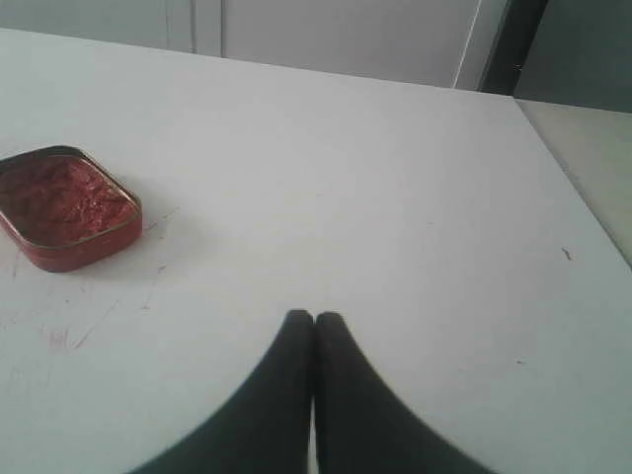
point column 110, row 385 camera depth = 28 cm
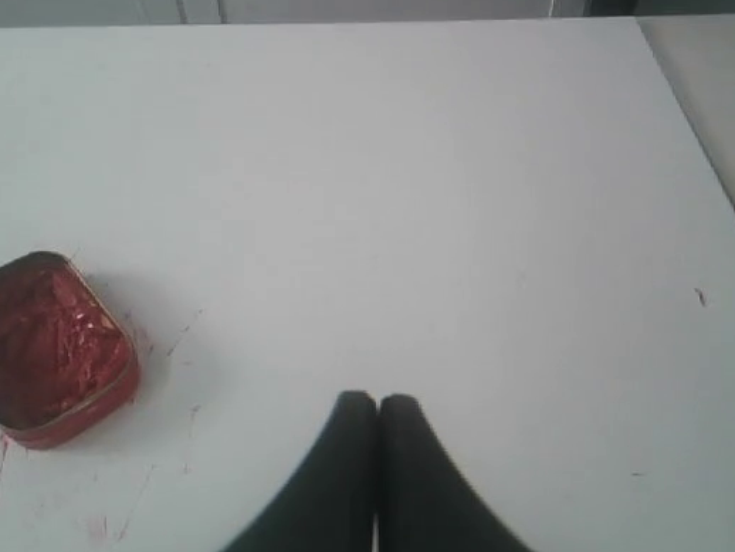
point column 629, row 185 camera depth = 53 cm
